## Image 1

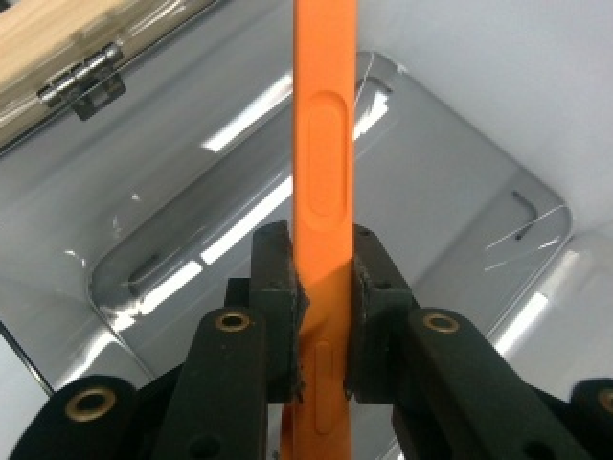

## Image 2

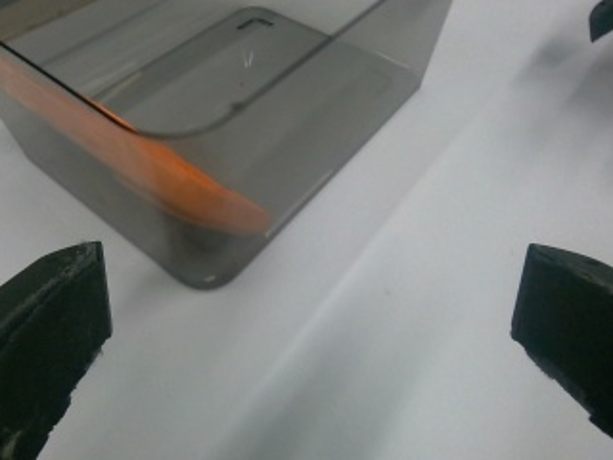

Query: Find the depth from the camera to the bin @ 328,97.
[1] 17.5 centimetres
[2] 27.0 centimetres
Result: [1]
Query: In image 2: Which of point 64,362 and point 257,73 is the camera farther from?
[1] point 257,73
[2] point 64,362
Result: [1]
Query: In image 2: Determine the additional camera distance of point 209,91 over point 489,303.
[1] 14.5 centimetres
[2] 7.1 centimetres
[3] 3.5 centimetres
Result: [2]
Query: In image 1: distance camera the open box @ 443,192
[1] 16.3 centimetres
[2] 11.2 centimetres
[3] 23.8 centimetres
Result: [3]
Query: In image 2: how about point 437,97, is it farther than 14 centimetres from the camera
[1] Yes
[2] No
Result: [1]
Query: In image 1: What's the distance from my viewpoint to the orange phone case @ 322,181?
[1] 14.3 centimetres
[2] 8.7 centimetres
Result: [2]
